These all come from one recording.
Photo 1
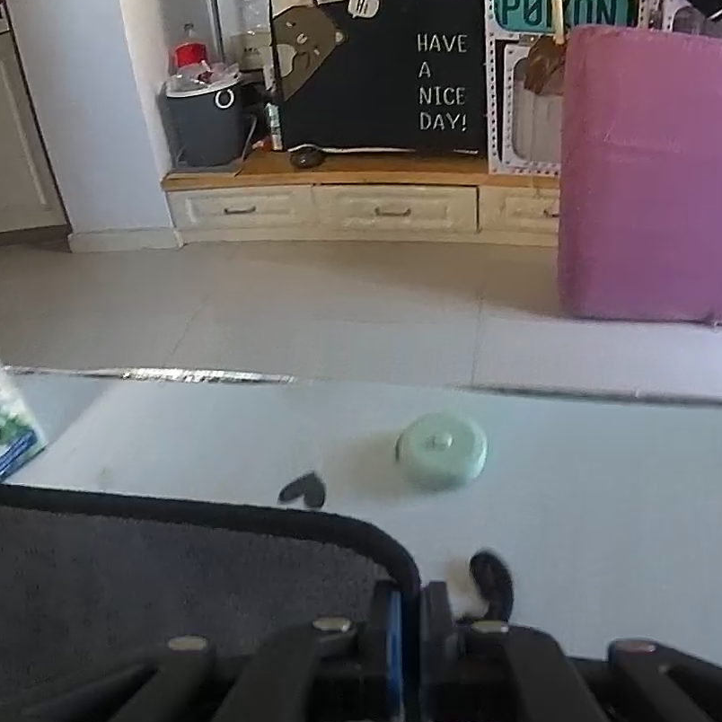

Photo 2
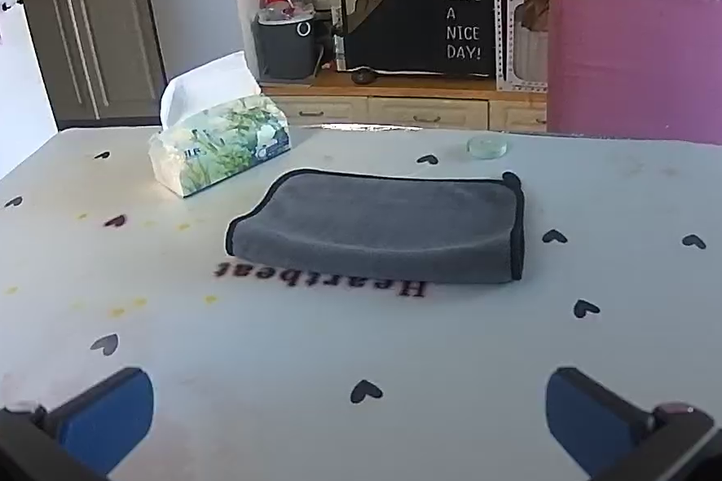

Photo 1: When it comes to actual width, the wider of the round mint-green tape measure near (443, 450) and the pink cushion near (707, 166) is the pink cushion.
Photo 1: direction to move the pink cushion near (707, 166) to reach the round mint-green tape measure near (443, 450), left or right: left
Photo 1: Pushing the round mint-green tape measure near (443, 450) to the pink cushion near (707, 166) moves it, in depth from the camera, farther
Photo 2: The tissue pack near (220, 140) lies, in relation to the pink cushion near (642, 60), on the left side of it in the image.
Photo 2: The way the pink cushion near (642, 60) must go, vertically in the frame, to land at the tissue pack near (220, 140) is down.
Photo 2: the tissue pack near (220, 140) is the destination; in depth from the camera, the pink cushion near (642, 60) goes closer
